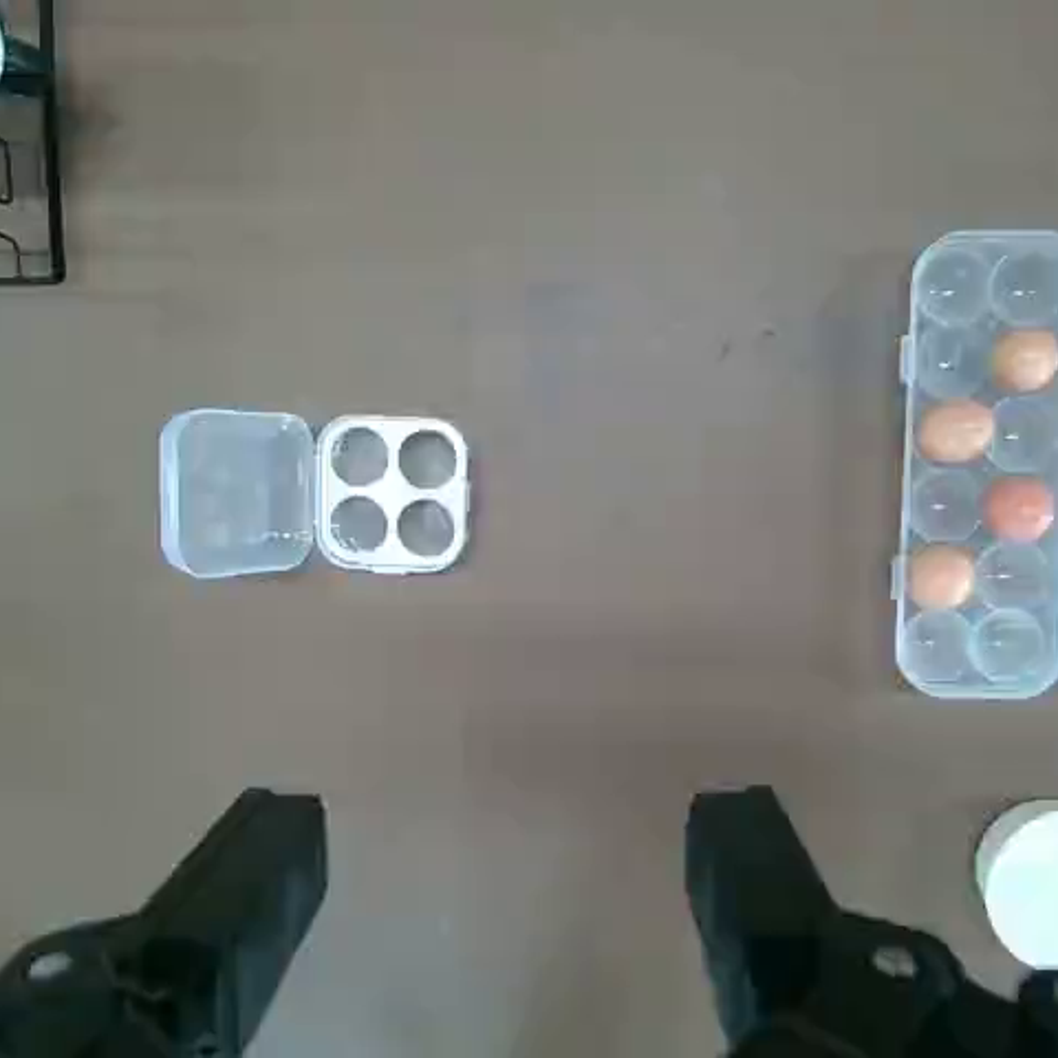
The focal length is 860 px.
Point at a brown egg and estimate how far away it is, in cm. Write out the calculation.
Pixel: (953, 430)
Opposite edges: (955, 402), (955, 461)
Size in pixels = 461 - 402 = 59 px
True size ~ 3.8 cm
Distance from the camera = focal length * true size / size in pixels = 860 * 3.8 / 59 = 55.4 cm
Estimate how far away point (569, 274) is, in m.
0.587
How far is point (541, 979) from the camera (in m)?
0.640
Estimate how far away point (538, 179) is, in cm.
58.1
